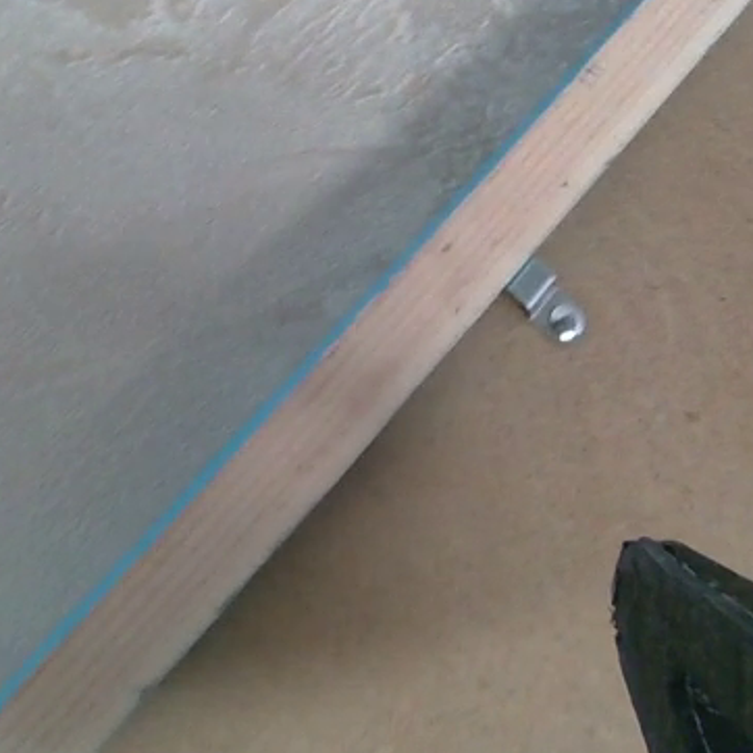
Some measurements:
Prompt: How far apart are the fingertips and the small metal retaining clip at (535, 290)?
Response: approx. 69 millimeters

